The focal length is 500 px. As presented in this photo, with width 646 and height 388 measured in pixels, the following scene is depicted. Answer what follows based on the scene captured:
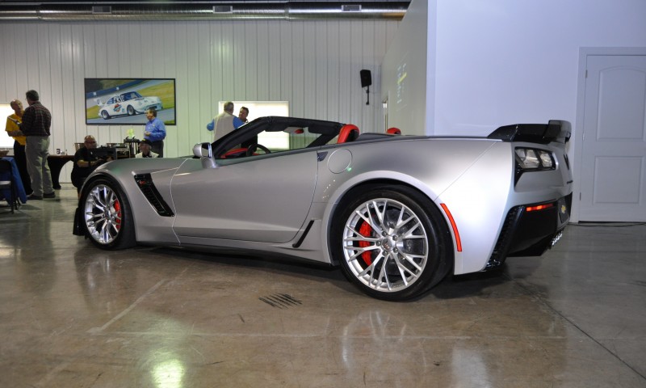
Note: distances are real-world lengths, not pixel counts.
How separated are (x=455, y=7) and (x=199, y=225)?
4.01 m

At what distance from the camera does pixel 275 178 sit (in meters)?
2.97

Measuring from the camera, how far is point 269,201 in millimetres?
2984

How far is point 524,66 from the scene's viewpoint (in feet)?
18.7

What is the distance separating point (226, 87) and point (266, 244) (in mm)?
10284

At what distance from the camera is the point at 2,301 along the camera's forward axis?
8.61 feet

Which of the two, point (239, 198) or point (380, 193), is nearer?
point (380, 193)

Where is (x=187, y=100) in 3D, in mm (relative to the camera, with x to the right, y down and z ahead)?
(-3436, -2369, 12734)

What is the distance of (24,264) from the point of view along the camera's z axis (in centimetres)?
352

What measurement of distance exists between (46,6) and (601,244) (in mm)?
12361

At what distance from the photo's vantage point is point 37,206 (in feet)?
24.8

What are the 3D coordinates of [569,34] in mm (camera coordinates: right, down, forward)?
(2802, -1812, 5695)

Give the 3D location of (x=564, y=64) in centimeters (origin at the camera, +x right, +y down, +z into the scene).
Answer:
(276, -148, 573)

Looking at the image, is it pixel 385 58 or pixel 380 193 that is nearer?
pixel 380 193

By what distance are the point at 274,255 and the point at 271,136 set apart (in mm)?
851

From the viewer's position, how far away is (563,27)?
18.7 feet

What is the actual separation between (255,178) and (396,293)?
3.63 feet

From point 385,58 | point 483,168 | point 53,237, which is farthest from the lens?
point 385,58

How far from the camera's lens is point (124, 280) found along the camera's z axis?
9.99ft

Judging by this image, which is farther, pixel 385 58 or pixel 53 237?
pixel 385 58

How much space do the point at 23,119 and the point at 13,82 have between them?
5.63 meters

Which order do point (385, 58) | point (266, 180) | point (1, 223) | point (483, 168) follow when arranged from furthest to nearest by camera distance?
point (385, 58) → point (1, 223) → point (266, 180) → point (483, 168)

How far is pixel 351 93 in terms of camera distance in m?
12.6
